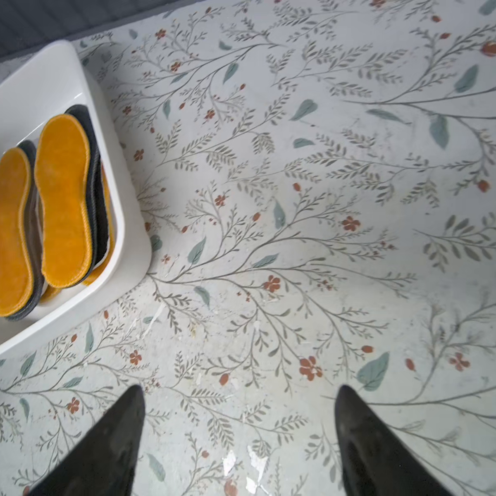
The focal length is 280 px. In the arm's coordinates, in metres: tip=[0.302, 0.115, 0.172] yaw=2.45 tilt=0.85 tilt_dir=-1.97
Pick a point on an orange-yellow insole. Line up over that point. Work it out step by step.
Orange-yellow insole: at (62, 152)
Going straight down, the gripper lands at: (301, 371)
Offset right in the picture ≈ -0.282 m
Offset up in the picture ≈ 0.236 m
Picture right, in the arm's axes = (cos(yaw), sin(yaw)) = (cos(2.45), sin(2.45)) = (-0.770, 0.638)
Picture up, in the arm's axes = (-sin(yaw), cos(yaw)) = (-0.638, -0.770)
Move = offset right × picture right + offset up × picture up = -0.282 × (-0.770, 0.638) + 0.236 × (-0.638, -0.770) = (0.067, -0.362) m
Goal = tip + move = (0.302, 0.115) + (0.067, -0.362) = (0.369, -0.247) m
Distance to move = √(0.067² + (-0.362)²) = 0.368 m
Lined up before the move (within 0.02 m)? 0.368 ≥ 0.02, so no
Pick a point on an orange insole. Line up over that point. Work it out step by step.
Orange insole: at (4, 234)
Going straight down, the gripper lands at: (301, 371)
Offset right in the picture ≈ -0.349 m
Offset up in the picture ≈ 0.137 m
Picture right, in the arm's axes = (cos(yaw), sin(yaw)) = (cos(2.45), sin(2.45)) = (-0.770, 0.638)
Picture up, in the arm's axes = (-sin(yaw), cos(yaw)) = (-0.638, -0.770)
Move = offset right × picture right + offset up × picture up = -0.349 × (-0.770, 0.638) + 0.137 × (-0.638, -0.770) = (0.181, -0.328) m
Goal = tip + move = (0.302, 0.115) + (0.181, -0.328) = (0.483, -0.213) m
Distance to move = √(0.181² + (-0.328)²) = 0.375 m
Lined up before the move (within 0.02 m)? 0.375 ≥ 0.02, so no
